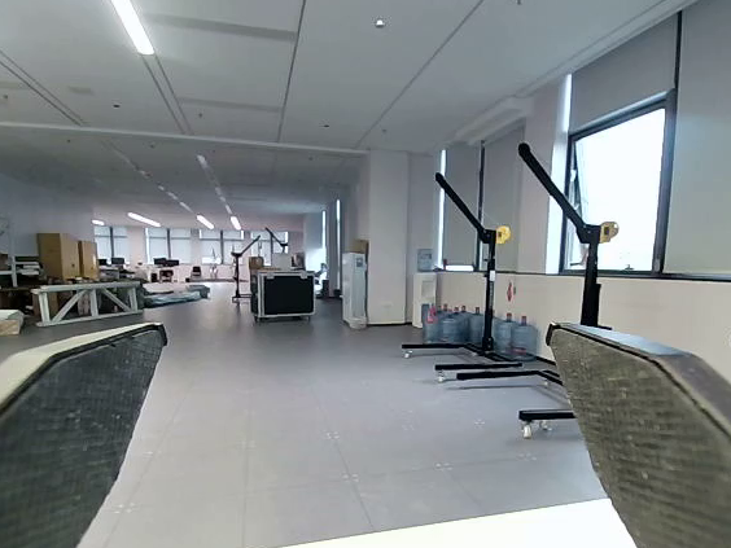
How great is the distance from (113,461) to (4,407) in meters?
0.032

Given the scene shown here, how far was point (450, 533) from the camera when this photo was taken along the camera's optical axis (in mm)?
429

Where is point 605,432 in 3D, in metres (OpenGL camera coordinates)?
(0.046, -0.030, -0.074)

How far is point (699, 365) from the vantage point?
6.0cm

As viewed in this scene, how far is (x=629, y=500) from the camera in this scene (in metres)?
0.066

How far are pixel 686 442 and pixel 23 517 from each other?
0.302 feet

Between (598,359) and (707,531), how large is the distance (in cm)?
3.2

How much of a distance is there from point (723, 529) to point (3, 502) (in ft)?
0.299

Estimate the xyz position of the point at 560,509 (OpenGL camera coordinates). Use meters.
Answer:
(0.244, -0.295, -0.475)

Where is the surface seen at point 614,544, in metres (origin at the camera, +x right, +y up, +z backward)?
(0.274, -0.297, -0.414)

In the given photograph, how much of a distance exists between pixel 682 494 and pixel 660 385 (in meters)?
0.015

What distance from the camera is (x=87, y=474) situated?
6.5 cm

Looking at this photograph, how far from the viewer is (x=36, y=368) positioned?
5.7 centimetres

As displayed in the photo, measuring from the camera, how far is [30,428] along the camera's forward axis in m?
0.052

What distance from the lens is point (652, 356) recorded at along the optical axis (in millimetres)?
63

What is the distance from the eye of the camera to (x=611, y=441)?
0.237 ft

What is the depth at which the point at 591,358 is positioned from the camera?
0.078 metres
